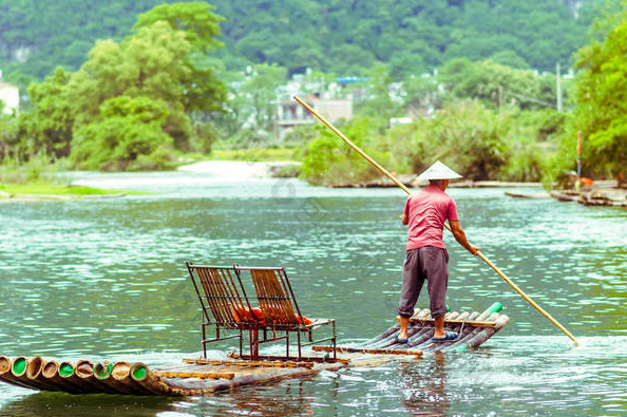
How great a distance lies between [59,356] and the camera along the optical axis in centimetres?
1470

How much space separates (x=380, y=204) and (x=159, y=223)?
16577mm

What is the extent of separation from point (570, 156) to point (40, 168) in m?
35.9

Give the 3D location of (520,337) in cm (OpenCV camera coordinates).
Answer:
(279, 173, 1608)

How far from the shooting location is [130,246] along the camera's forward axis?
33.2 meters

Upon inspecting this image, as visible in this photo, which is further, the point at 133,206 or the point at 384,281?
the point at 133,206

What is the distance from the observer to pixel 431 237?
46.2 ft

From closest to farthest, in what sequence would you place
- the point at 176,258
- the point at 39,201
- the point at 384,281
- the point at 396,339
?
the point at 396,339 → the point at 384,281 → the point at 176,258 → the point at 39,201

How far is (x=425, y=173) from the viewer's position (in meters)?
14.2

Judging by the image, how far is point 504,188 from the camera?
2965 inches

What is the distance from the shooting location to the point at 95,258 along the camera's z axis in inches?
1166

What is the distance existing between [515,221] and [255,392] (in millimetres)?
31403

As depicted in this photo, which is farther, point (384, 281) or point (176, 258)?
point (176, 258)

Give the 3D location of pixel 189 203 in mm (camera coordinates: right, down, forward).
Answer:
(-6305, -268, 61019)

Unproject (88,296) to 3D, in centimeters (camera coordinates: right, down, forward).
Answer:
(-403, 157, 2145)

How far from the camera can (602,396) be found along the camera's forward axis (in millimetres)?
11701

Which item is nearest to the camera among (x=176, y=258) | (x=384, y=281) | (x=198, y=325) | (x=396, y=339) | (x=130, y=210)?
(x=396, y=339)

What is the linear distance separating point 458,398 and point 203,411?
247 centimetres

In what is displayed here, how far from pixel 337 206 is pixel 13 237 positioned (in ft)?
70.7

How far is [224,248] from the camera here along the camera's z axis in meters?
31.3

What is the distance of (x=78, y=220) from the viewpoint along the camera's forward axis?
47.1 m

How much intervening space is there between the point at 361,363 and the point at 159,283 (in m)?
10.8

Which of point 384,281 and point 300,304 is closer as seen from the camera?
point 300,304
